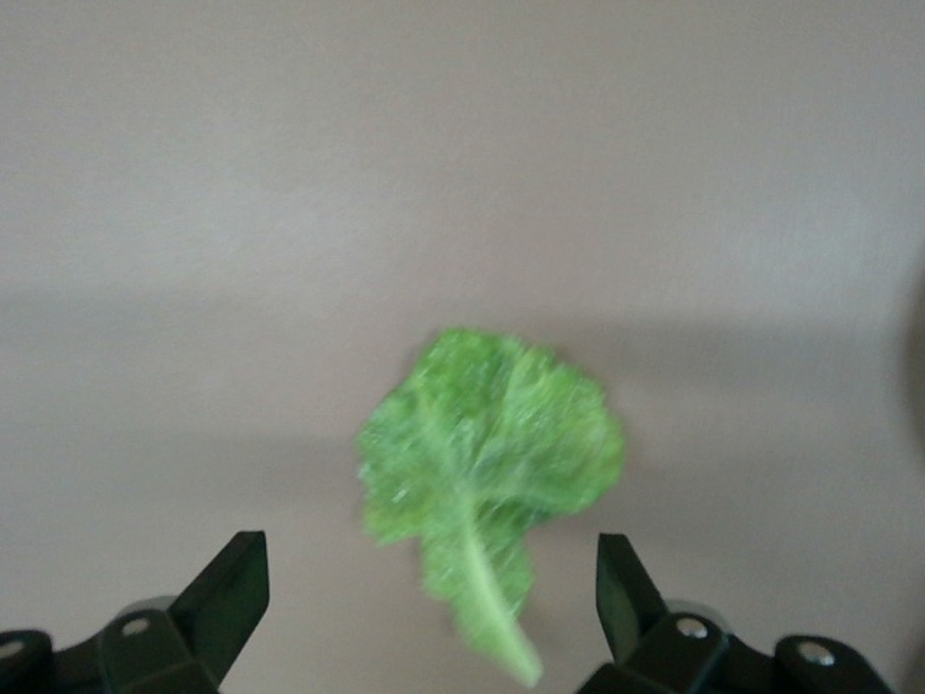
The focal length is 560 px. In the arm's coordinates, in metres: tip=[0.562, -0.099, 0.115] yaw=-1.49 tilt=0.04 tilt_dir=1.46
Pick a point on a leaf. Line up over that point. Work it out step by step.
Leaf: at (496, 441)
Where the gripper would land: (455, 461)
Gap right in the image ≈ 0.021 m
Gap up in the image ≈ 0.010 m
Image right, in the arm's axes = (cos(yaw), sin(yaw)) = (cos(-1.49), sin(-1.49)) = (0.081, -0.997)
Image up, in the arm's axes = (-sin(yaw), cos(yaw)) = (0.997, 0.081)
Move = gap right × image right + gap up × image up = 0.021 × (0.081, -0.997) + 0.010 × (0.997, 0.081) = (0.012, -0.020) m
Goal = tip + move = (0.562, -0.099) + (0.012, -0.020) = (0.574, -0.119) m
Length of the move = √(0.012² + (-0.020)²) = 0.023 m
Already lined up (within 0.02 m)? 0.023 ≥ 0.02, so no
